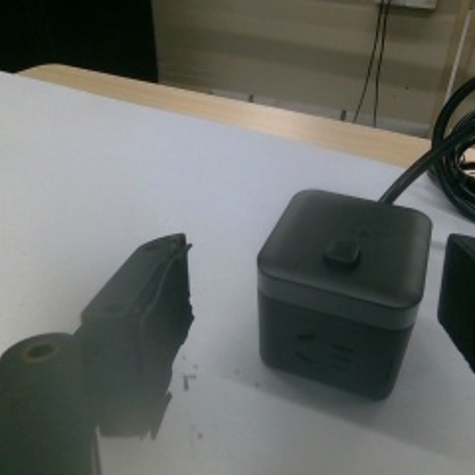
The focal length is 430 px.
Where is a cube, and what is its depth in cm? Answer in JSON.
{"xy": [347, 287], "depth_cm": 14.5}
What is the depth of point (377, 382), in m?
0.166
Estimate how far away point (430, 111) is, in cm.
131.7
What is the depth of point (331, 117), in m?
1.458
